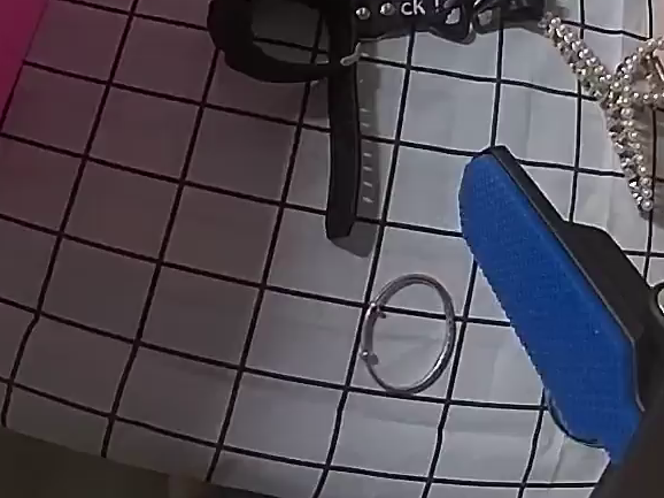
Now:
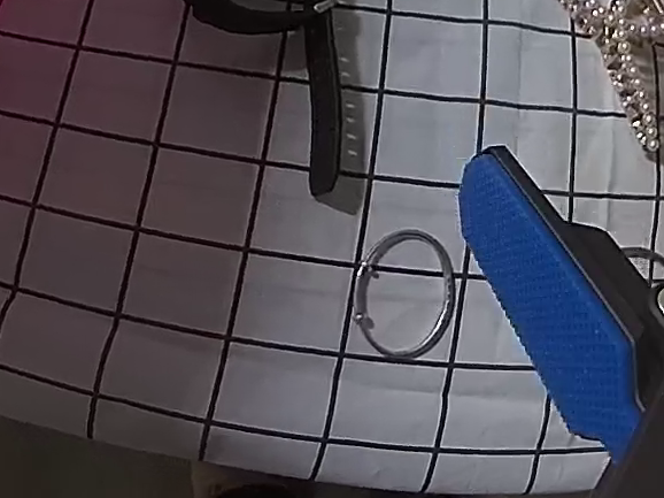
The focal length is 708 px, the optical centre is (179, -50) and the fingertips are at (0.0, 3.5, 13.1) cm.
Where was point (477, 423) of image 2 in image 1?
[468, 456]
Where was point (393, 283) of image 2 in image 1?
[399, 324]
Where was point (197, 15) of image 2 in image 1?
[227, 60]
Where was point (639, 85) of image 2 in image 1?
[638, 148]
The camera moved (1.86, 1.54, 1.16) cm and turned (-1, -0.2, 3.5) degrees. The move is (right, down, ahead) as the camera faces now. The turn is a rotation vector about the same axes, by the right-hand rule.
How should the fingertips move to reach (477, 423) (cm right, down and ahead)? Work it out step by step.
Match in image 1: (468, 456)
Lens distortion: too large to triangulate
Estimated depth ≈ 22.4 cm
Right of the camera ≈ 12.2 cm
Down from the camera ≈ 19.4 cm
From the fingertips = (right, down, depth) − fingertips = (12.2, 19.4, 22.4) − (0.0, 3.5, 13.1) = (12.2, 15.9, 9.3) cm
Between the fingers? no
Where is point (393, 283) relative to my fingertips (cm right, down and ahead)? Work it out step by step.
Match in image 1: (399, 324)
Lens distortion: too large to triangulate
Estimated depth ≈ 26.1 cm
Right of the camera ≈ 8.9 cm
Down from the camera ≈ 13.8 cm
From the fingertips = (right, down, depth) − fingertips = (8.9, 13.8, 26.1) − (0.0, 3.5, 13.1) = (8.9, 10.3, 13.0) cm
Between the fingers? no
